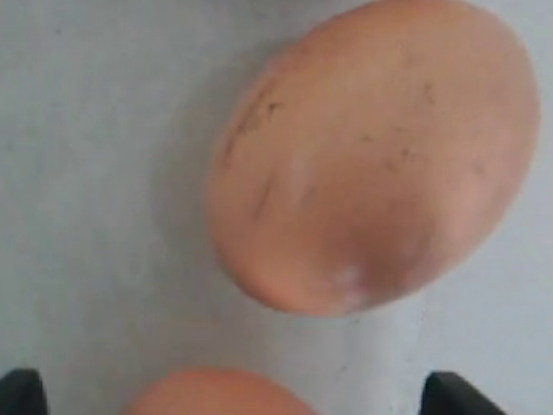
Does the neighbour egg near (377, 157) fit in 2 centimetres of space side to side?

No.

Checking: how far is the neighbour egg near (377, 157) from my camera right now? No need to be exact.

I'd say 4 inches.

